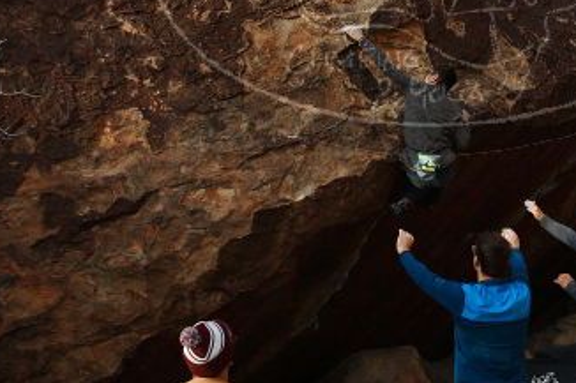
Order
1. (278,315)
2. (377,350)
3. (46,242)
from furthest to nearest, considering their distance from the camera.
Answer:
(377,350), (278,315), (46,242)

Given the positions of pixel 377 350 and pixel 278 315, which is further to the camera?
pixel 377 350

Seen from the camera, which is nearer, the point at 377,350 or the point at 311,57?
the point at 311,57

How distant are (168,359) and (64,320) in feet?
2.07

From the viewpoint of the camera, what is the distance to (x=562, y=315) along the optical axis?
7.41 m

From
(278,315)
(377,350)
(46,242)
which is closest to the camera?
(46,242)

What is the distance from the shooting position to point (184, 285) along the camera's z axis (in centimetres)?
465

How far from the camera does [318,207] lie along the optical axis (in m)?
4.69

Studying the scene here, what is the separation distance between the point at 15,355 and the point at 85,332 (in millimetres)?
331

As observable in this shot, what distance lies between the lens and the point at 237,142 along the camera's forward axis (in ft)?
15.2

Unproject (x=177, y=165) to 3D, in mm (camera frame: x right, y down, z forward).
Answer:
(-525, -133, 4579)

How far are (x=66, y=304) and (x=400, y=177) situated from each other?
1.76m

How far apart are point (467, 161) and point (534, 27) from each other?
0.99 metres

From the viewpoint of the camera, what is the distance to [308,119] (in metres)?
4.70

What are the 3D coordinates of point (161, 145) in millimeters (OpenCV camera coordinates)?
(-601, -228, 4583)

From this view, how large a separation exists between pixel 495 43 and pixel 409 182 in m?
1.07

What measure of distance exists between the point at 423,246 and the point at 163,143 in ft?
6.19

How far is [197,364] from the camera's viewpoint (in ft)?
9.44

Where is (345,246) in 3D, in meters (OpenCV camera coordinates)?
(0.33, 0.31, 5.15)

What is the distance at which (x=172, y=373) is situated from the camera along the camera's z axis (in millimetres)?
5124

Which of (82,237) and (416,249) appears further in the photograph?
(416,249)

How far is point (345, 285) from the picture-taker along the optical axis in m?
5.49

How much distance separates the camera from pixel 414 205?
5.08 m
